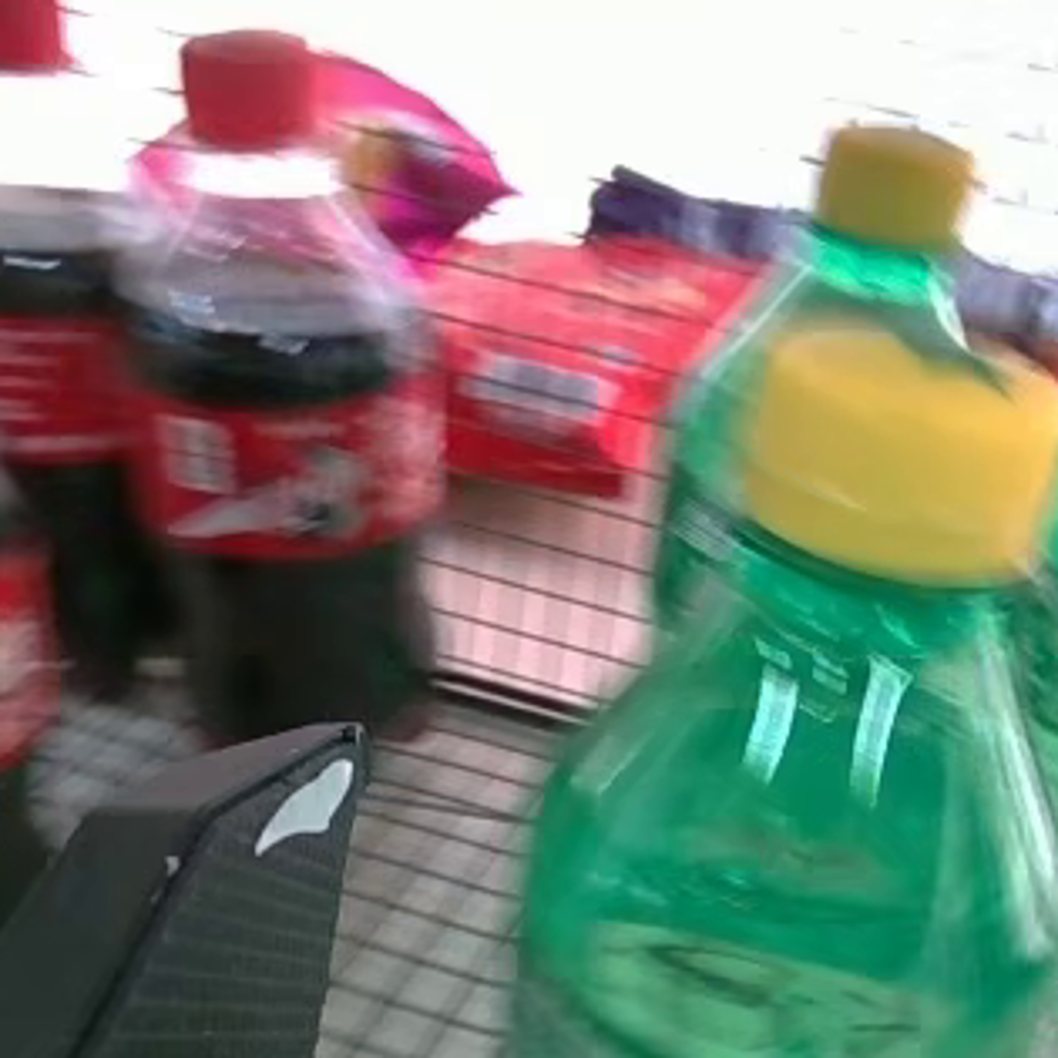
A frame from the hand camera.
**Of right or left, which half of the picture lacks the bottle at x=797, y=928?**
left

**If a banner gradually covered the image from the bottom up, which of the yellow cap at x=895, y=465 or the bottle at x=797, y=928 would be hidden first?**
the bottle

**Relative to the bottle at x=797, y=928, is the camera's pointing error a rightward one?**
no

